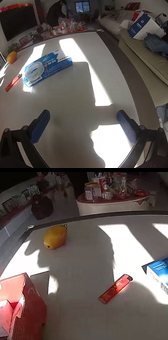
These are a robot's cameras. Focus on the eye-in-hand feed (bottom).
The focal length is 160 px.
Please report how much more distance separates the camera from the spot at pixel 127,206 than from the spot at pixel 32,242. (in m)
0.829

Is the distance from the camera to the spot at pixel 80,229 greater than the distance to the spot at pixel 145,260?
Yes.

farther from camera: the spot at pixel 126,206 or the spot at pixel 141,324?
spot at pixel 126,206

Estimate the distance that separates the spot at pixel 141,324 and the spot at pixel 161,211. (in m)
0.486

